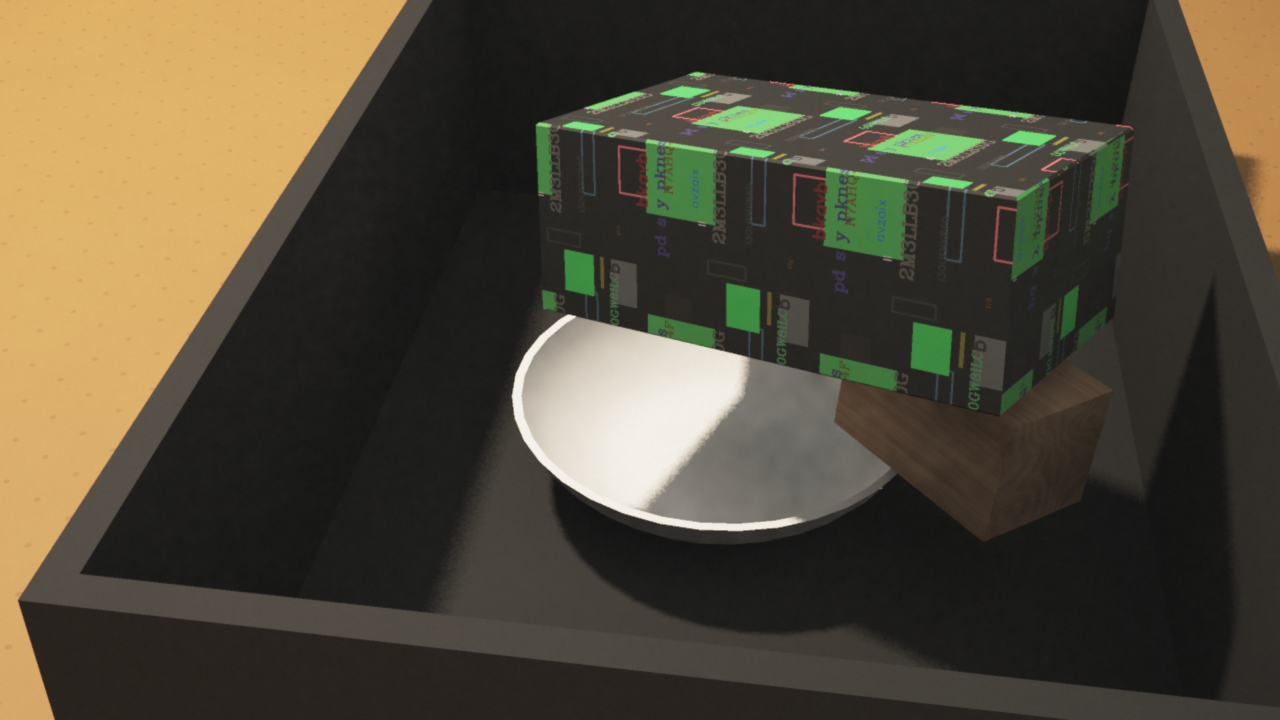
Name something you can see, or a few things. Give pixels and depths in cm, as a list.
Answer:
- box [838,231]: 43.6 cm

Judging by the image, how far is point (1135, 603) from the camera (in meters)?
0.508

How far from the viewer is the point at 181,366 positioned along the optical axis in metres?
0.410

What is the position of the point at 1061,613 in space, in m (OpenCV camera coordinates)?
(0.137, 0.082, 0.504)

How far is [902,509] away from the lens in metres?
0.544

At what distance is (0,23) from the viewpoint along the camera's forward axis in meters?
0.868

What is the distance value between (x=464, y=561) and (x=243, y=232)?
0.798 ft

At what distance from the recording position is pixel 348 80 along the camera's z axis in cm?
81.7

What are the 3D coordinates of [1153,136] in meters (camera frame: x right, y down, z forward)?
(0.196, -0.085, 0.593)

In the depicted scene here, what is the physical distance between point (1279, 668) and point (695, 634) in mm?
178

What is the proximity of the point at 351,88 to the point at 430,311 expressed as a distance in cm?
12.3

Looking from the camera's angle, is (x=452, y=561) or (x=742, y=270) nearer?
(x=742, y=270)

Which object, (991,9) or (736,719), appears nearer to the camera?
(736,719)

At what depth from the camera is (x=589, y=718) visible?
1.104 ft

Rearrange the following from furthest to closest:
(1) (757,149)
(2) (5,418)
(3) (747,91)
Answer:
(2) (5,418)
(3) (747,91)
(1) (757,149)

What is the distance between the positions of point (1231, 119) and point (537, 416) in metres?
0.444

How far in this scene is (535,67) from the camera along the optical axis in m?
0.680

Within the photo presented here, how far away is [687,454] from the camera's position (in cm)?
56.1
